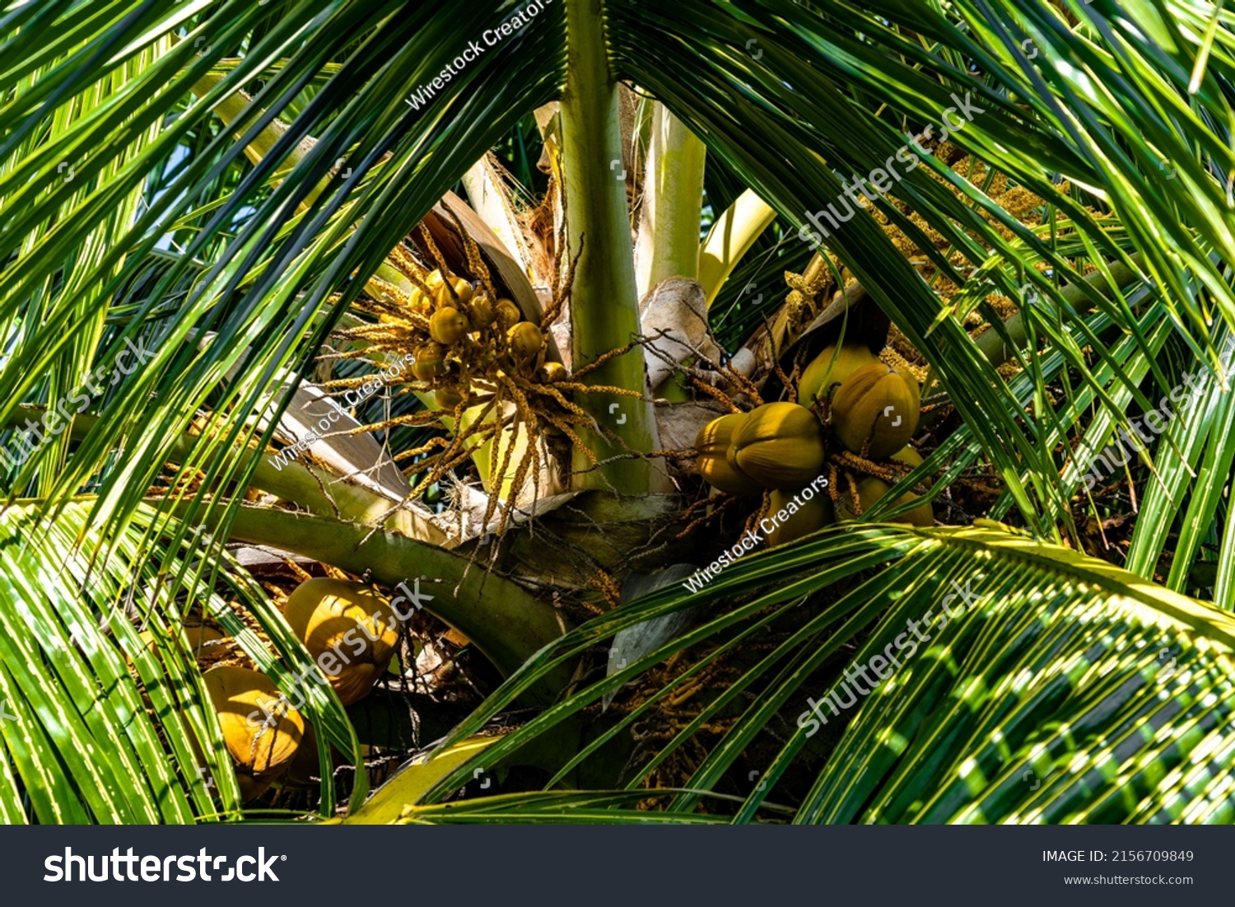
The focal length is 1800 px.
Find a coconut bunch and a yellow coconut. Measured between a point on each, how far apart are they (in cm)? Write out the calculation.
Coconut bunch: at (473, 368), depth ≈ 312.1 cm
Yellow coconut: at (254, 726), depth ≈ 321.7 cm
Difference across the image ≈ 74.7 cm
Depth difference = 321.7 − 312.1 = 9.6 cm
Straight-line distance = √(difference across the image² + depth difference²) = √(74.7² + 9.6²) = 75.3 cm
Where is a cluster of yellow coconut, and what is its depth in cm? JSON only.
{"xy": [804, 441], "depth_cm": 305.1}
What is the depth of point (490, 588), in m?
3.245
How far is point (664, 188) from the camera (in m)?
3.603
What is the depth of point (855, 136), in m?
2.410
